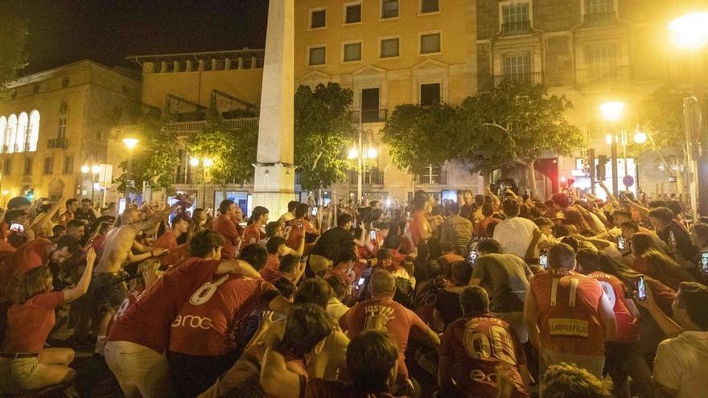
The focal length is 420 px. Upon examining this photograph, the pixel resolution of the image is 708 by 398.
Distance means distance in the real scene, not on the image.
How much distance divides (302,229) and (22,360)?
4169 millimetres

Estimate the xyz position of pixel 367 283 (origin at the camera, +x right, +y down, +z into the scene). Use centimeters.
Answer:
(19, 119, 595)

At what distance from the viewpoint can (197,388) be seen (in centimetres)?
318

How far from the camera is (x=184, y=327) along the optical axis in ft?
10.0

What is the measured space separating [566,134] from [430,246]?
59.8 ft

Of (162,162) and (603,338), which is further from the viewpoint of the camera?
(162,162)

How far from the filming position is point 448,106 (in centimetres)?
2717

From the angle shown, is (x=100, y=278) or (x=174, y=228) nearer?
(x=100, y=278)

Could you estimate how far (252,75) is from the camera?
38438 millimetres

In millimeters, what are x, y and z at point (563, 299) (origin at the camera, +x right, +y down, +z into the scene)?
(1743, 836, 3525)

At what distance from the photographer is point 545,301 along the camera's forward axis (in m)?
3.63

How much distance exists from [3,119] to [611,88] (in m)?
57.8

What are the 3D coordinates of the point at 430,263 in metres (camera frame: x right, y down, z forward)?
(1.00, 0.84, 5.55)

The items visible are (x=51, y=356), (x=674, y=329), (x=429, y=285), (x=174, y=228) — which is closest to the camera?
(x=674, y=329)

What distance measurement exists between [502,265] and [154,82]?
143 ft

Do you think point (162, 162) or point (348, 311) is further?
point (162, 162)

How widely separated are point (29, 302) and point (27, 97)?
169 ft

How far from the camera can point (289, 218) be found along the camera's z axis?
8.32 meters

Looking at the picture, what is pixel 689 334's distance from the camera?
8.55ft

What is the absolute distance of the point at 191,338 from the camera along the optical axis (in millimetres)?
3043

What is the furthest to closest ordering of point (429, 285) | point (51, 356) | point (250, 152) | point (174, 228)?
point (250, 152) > point (174, 228) > point (429, 285) > point (51, 356)

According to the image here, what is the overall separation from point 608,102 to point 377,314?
988 centimetres

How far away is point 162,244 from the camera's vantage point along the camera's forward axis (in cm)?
697
